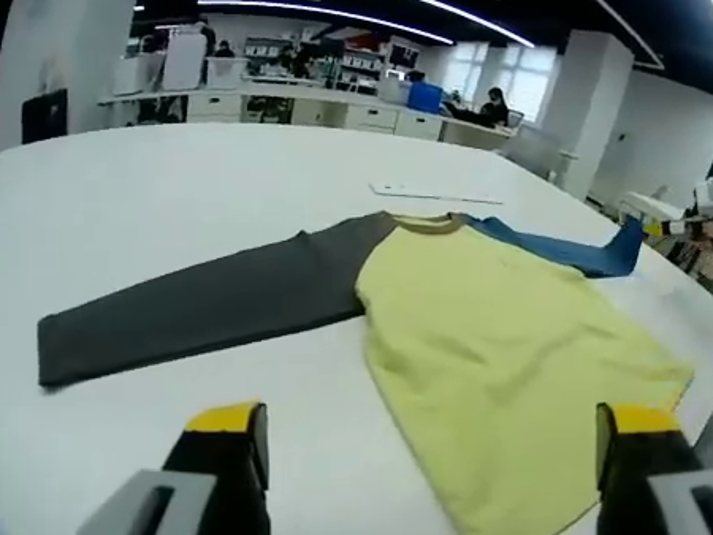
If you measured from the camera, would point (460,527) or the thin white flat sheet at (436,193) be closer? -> Going with point (460,527).
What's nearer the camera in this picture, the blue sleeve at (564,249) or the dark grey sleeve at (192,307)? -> Closer: the dark grey sleeve
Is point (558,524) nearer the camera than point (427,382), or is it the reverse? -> Point (558,524) is closer.
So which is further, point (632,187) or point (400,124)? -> That's point (632,187).
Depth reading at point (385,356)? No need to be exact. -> 10 inches or so.
